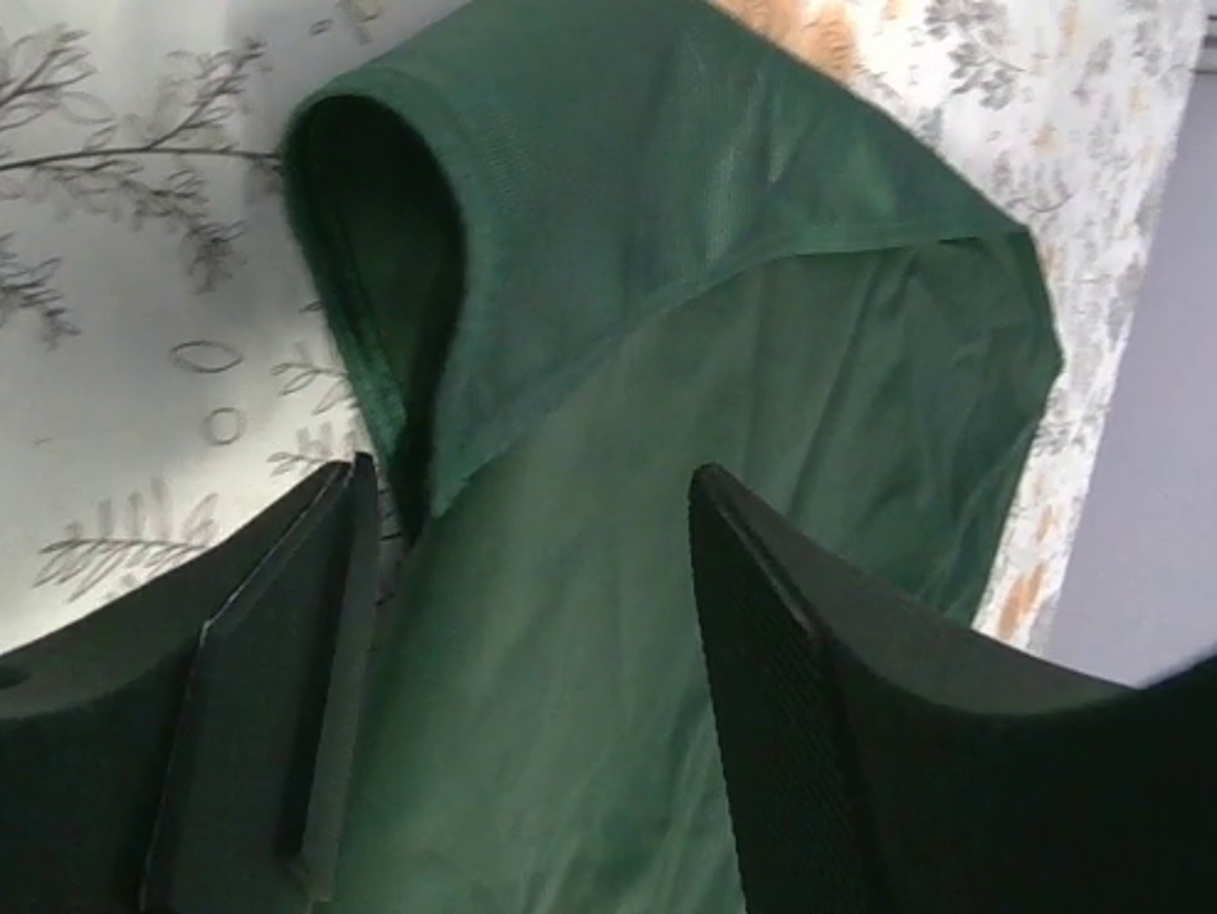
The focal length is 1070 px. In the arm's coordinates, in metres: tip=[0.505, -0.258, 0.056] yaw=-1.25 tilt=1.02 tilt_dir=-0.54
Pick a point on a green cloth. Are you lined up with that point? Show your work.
Green cloth: pixel (662, 272)
Spot straight below the gripper: (370, 422)
Error right in the picture ≈ 0.067 m
Error up in the picture ≈ 0.015 m
Picture right, in the arm's axes = (cos(yaw), sin(yaw)) = (cos(-1.25), sin(-1.25)) = (0.315, -0.949)
Picture up, in the arm's axes = (-sin(yaw), cos(yaw)) = (0.949, 0.315)
Move = error right · picture right + error up · picture up = 0.067 · (0.315, -0.949) + 0.015 · (0.949, 0.315) = (0.035, -0.059) m
New position = tip + move = (0.505, -0.258) + (0.035, -0.059) = (0.540, -0.317) m
Length of the move = √(0.035² + (-0.059)²) = 0.069 m
Lined up (within 0.02 m)? 0.069 ≥ 0.02, so no
